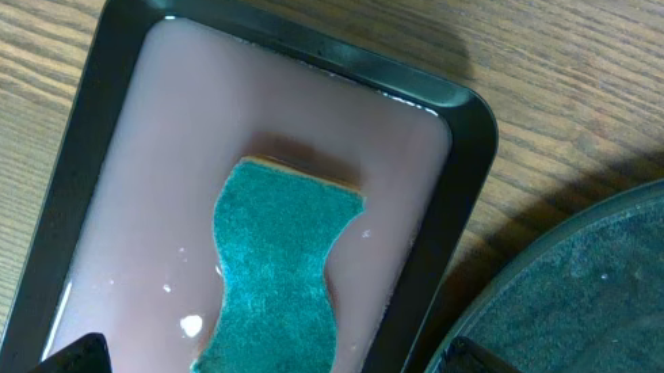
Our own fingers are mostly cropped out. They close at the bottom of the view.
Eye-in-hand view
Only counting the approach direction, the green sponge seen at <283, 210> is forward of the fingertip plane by 11.7 centimeters.
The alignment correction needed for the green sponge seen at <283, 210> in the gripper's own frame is 0.4 centimeters to the right and 2.4 centimeters down.
